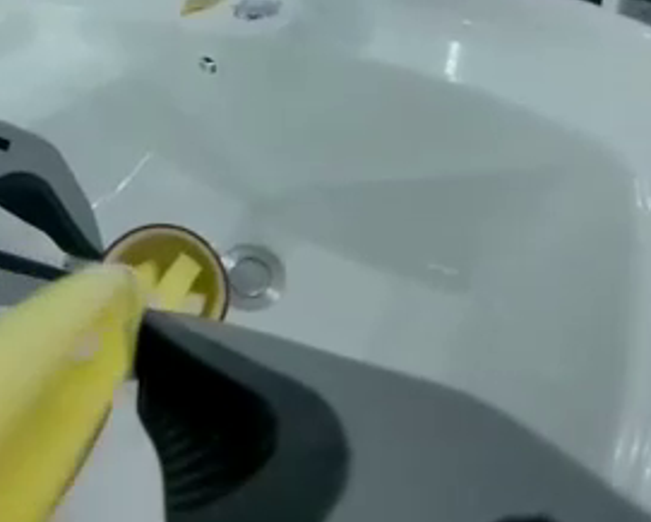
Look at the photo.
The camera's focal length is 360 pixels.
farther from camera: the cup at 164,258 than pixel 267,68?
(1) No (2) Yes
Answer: (1) No
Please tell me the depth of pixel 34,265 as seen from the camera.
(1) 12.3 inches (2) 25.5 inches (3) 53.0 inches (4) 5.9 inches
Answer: (4) 5.9 inches
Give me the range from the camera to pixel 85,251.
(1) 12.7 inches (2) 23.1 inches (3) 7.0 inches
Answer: (3) 7.0 inches
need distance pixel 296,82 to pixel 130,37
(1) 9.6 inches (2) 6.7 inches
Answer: (2) 6.7 inches
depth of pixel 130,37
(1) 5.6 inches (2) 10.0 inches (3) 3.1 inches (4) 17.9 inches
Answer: (2) 10.0 inches
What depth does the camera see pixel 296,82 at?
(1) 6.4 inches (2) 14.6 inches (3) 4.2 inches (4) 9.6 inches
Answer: (4) 9.6 inches
